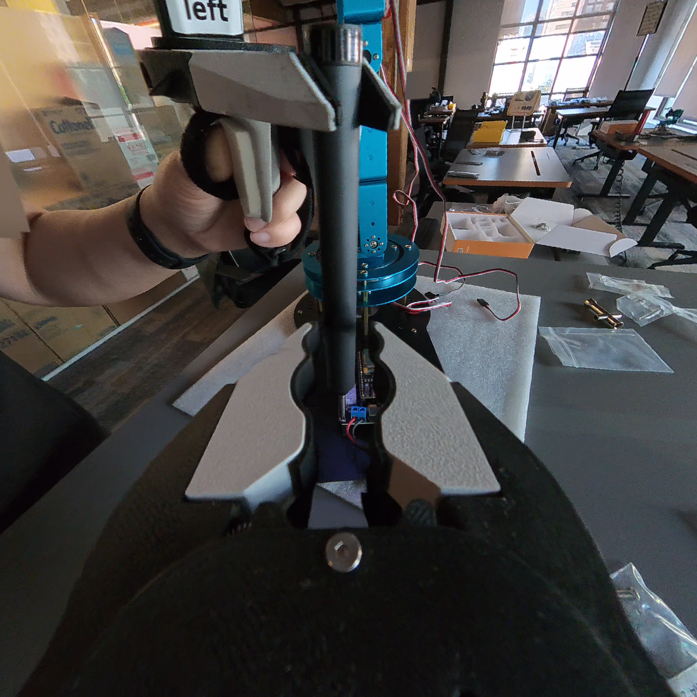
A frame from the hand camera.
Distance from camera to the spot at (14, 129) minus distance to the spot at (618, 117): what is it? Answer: -2.89 m.
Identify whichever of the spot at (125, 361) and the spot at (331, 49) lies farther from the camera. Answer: The spot at (125, 361).
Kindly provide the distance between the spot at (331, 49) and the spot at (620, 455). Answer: 0.28 m.
